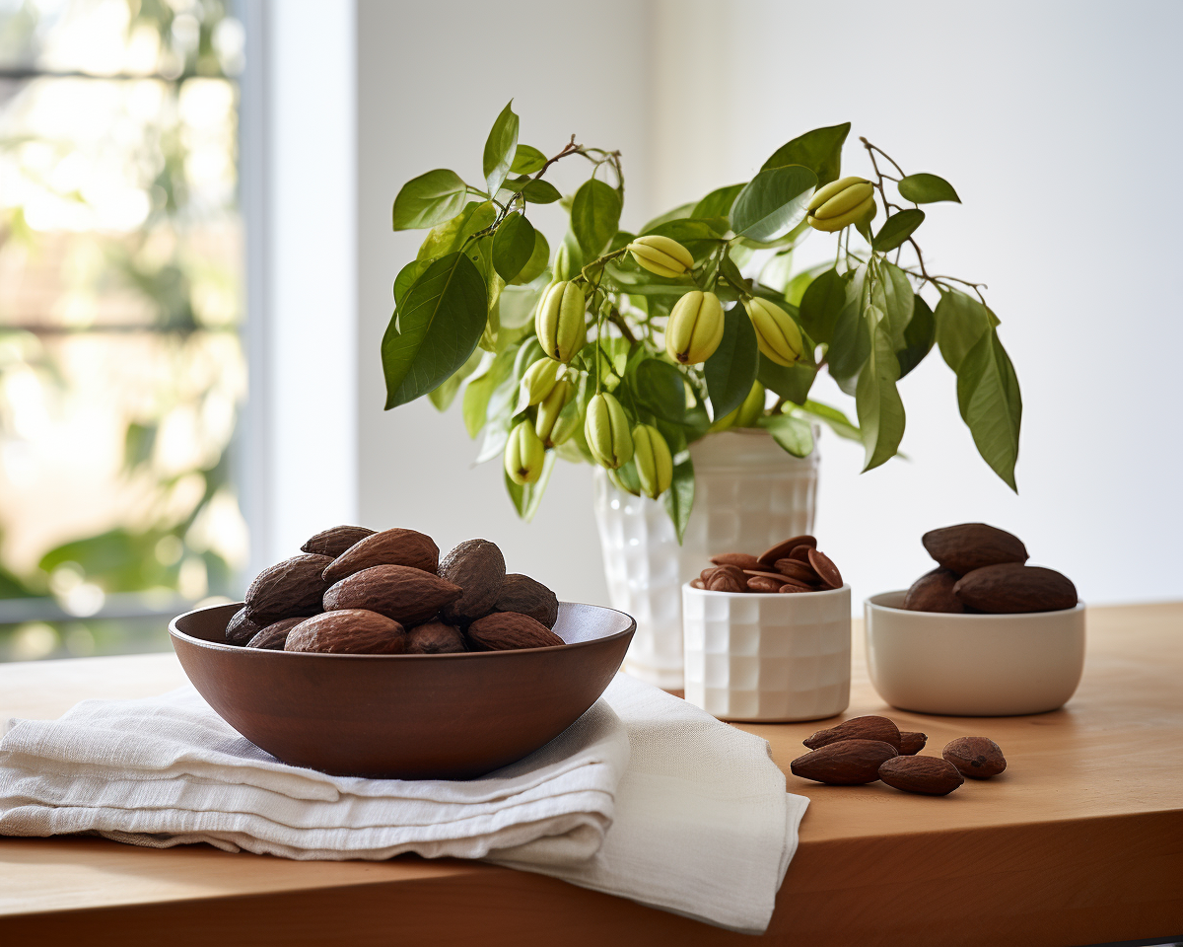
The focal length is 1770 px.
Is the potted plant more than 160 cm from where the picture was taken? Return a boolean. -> False
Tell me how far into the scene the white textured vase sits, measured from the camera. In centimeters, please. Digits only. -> 125.4
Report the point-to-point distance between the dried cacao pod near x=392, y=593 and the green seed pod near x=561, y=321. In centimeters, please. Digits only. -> 27.7
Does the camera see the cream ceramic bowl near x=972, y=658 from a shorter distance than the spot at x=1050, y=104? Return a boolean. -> True
